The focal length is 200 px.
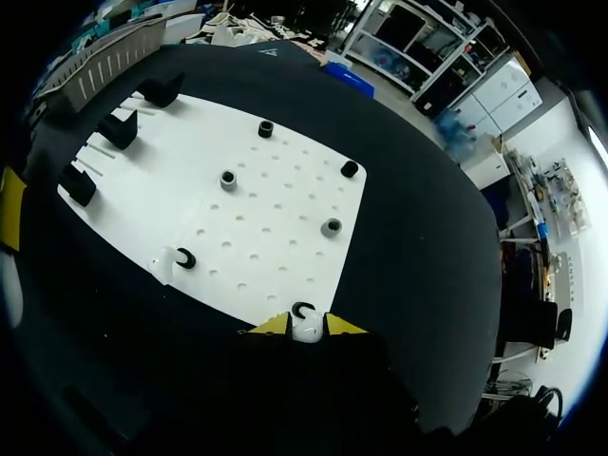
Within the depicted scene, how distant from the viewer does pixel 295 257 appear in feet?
0.44

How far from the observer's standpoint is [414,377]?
14.4 cm

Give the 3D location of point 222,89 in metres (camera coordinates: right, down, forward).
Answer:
(-0.099, -0.173, 0.170)

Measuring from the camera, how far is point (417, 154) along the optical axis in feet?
0.80

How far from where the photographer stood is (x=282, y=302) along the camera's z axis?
0.407 ft

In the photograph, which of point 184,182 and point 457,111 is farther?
point 457,111

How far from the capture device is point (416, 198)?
0.682ft

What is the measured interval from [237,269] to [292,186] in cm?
7.3

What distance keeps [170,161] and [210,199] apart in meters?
0.05

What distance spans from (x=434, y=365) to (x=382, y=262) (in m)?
0.14

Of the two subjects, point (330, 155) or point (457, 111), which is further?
point (457, 111)

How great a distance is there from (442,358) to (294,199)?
0.23m

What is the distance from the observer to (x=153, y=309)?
0.10m

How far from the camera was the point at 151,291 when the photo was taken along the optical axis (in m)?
0.10

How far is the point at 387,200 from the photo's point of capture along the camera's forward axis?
0.19 meters

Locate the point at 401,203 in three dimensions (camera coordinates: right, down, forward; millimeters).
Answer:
(99, -37, 195)

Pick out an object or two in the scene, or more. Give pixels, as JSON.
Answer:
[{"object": "small white earbud", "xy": [306, 333]}]
